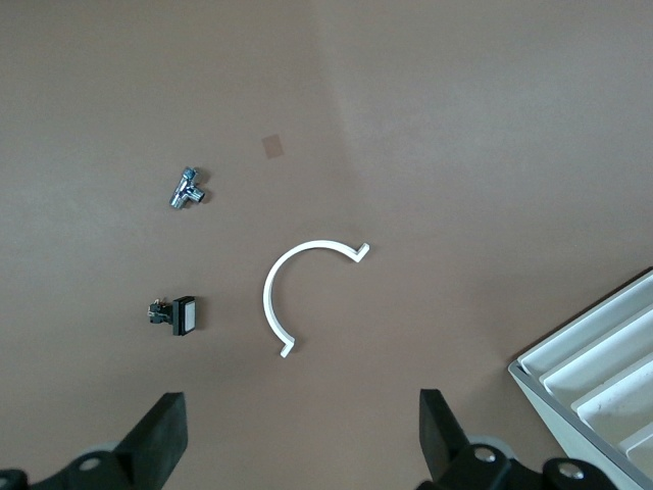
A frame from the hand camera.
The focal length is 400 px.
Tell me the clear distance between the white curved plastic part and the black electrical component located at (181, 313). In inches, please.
Approx. 3.9 inches.
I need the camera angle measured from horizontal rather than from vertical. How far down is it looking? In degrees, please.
Approx. 85°.
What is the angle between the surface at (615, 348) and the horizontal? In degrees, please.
Approx. 4°.
